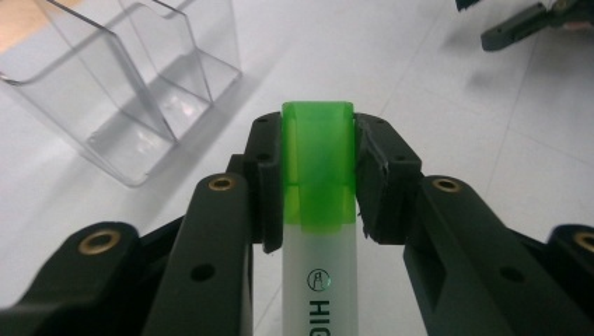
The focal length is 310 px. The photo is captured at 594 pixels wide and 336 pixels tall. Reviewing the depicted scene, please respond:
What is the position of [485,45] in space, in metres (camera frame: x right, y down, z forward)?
(0.149, -0.097, 0.239)

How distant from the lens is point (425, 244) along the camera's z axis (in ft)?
0.25

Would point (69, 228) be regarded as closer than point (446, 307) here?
No

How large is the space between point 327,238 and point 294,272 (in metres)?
0.01

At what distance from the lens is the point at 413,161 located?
0.262ft

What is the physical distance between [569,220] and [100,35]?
29.8 centimetres

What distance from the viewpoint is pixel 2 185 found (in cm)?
20.4

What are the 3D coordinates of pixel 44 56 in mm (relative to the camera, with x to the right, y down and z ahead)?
(-216, -95, 258)

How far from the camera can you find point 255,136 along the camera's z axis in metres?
0.09

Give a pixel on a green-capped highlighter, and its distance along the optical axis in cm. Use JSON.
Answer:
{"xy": [318, 210], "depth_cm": 8.8}

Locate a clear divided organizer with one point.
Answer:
(132,84)

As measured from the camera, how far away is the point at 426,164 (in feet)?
0.73

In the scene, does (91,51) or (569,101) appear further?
(569,101)

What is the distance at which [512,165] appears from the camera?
22.5 centimetres

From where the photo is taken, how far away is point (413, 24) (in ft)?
0.97

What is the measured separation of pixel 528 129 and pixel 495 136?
0.03 meters

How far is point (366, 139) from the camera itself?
93 millimetres

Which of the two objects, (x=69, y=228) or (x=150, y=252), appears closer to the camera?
(x=150, y=252)

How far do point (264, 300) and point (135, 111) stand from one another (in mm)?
131
